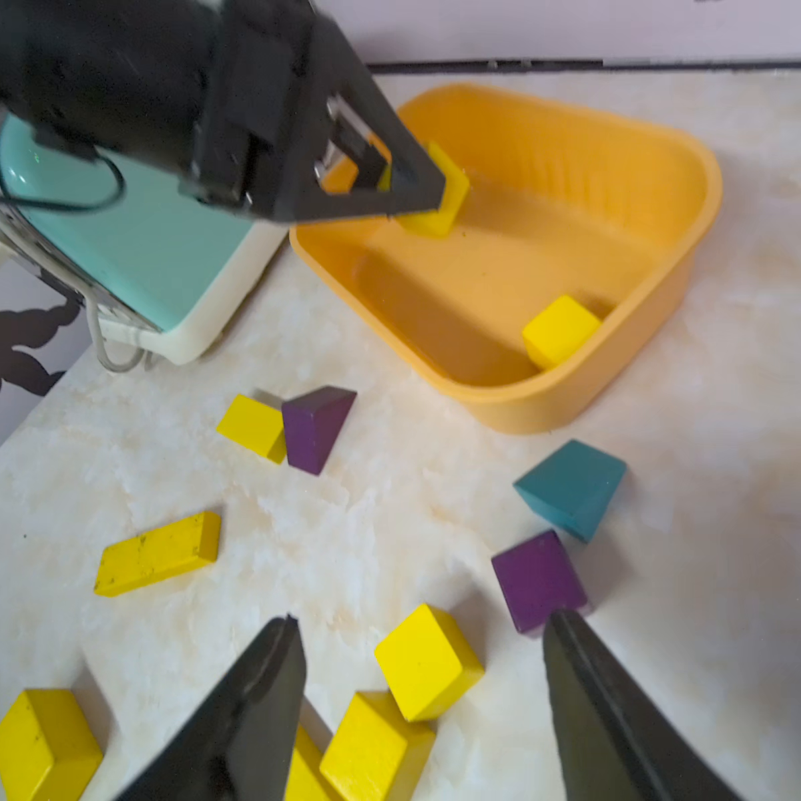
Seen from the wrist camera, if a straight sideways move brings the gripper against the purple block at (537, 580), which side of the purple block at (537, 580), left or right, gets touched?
left
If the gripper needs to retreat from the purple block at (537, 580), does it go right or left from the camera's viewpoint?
left
